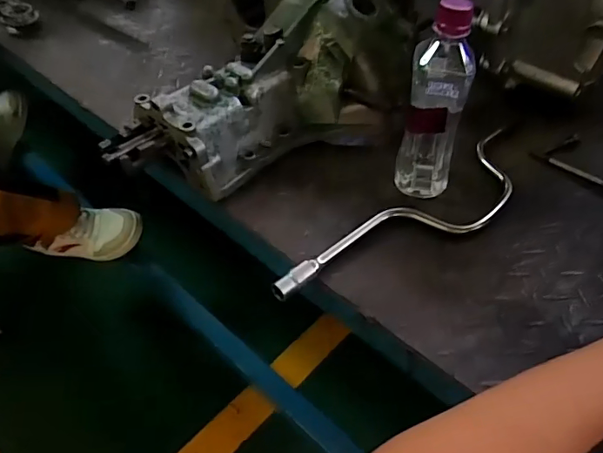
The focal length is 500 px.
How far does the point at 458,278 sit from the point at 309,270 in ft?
0.473

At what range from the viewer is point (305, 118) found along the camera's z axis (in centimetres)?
58.8

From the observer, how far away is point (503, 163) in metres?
0.586

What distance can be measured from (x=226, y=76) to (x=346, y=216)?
0.644 ft

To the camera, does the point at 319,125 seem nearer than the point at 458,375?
No

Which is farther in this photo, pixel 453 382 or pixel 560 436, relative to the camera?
pixel 453 382

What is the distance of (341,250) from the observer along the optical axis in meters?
0.483

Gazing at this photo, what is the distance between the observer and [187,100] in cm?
53.2

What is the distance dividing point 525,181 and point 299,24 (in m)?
0.314

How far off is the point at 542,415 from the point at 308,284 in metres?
0.235

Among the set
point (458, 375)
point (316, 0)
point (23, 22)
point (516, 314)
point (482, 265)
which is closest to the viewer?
point (458, 375)

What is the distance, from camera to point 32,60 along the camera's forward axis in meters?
0.747

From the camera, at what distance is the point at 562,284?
0.463 metres

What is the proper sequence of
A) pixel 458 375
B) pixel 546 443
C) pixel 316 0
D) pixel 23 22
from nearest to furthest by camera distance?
pixel 546 443 < pixel 458 375 < pixel 316 0 < pixel 23 22

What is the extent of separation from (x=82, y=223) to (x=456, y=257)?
0.829 meters

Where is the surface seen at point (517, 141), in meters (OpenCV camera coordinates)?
(0.273, -0.107, 0.611)

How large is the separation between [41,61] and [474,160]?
0.621 metres

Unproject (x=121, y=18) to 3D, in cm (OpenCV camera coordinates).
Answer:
(-28.9, -33.5, 83.3)

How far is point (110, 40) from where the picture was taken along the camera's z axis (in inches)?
30.97

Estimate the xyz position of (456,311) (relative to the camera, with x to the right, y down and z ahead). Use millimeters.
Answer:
(139, 76, 440)

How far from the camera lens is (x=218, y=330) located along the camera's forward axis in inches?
37.35

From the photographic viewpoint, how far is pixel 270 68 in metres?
0.559
